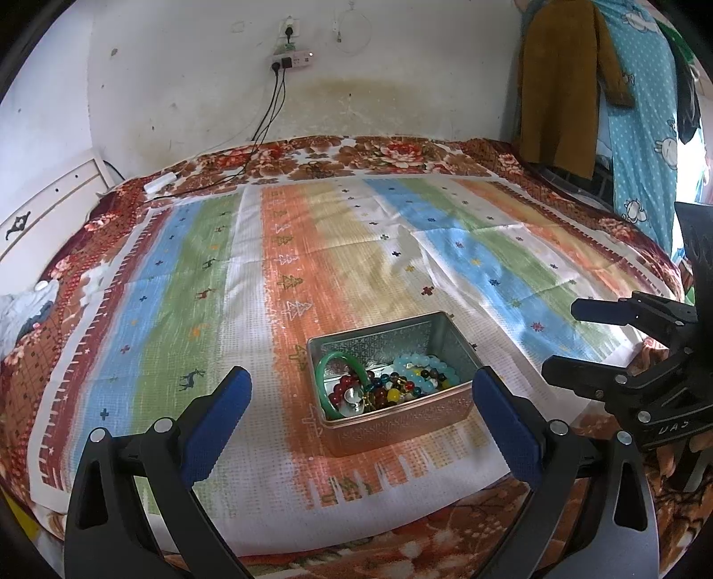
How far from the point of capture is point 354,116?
995mm

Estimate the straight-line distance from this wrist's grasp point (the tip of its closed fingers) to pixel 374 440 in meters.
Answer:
0.12

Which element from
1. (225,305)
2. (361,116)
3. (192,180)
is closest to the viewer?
(225,305)

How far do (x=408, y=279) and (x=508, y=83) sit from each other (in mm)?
1424

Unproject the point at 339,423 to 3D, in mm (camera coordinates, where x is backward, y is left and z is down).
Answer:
(-178, 15, 91)

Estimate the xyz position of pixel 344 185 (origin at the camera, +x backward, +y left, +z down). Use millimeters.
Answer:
(-767, 50, -321)

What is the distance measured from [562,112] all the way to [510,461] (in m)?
1.33

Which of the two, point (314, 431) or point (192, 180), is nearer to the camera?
point (314, 431)

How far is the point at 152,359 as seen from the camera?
273 mm

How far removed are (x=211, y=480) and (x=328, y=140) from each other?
114.9cm

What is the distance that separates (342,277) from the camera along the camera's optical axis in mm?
430

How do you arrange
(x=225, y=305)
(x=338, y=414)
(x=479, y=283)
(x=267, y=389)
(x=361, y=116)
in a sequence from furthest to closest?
(x=361, y=116), (x=479, y=283), (x=225, y=305), (x=267, y=389), (x=338, y=414)

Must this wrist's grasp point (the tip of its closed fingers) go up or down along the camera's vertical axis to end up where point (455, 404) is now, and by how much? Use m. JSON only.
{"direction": "down", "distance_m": 0.058}

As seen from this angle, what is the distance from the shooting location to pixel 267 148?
0.96 m

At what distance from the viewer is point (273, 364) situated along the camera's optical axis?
0.954 feet

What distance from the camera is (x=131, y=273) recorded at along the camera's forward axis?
16.34 inches

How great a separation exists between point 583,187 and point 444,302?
115.4 centimetres

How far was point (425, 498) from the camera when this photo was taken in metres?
0.18

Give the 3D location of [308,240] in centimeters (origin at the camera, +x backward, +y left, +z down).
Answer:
(-51.6, 10.2, -10.4)

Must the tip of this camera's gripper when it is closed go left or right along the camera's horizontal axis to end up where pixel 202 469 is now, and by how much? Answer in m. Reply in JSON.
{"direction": "left", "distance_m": 0.049}

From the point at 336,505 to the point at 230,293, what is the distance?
0.32m

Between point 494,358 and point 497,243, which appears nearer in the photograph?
point 494,358

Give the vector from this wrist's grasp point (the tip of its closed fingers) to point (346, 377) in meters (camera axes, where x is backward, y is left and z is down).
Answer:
(-0.148, 0.015, 0.052)

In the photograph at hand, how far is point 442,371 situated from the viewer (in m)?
0.27

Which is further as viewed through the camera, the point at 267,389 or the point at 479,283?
the point at 479,283

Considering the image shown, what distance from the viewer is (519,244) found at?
21.21 inches

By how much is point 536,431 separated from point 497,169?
127.8 centimetres
